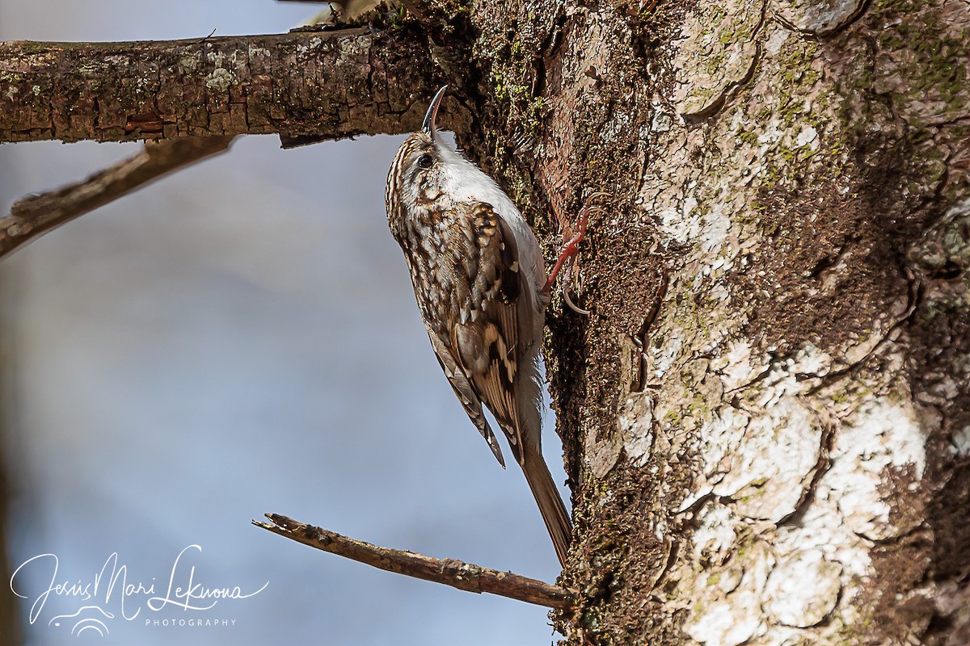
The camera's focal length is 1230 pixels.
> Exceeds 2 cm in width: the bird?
Yes.
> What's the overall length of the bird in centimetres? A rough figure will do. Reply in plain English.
Around 12 cm long.
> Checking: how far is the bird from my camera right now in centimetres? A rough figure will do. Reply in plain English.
Close to 30 cm.
